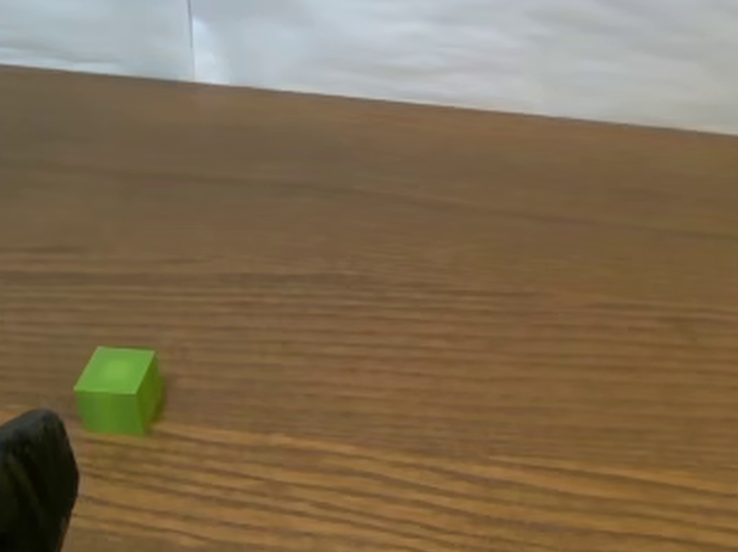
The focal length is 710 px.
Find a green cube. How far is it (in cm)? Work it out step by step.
Location: (120, 388)
Edge pixels: (74, 388), (163, 393)
Size in pixels = √((163 - 74)² + (393 - 388)²) = 89 px
True size ≈ 3.6 cm
Depth = focal length × true size / size in pixels = 710 × 3.6 / 89 = 28.7 cm
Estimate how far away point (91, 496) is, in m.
0.278
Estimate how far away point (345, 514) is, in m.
0.281
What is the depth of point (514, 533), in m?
0.280
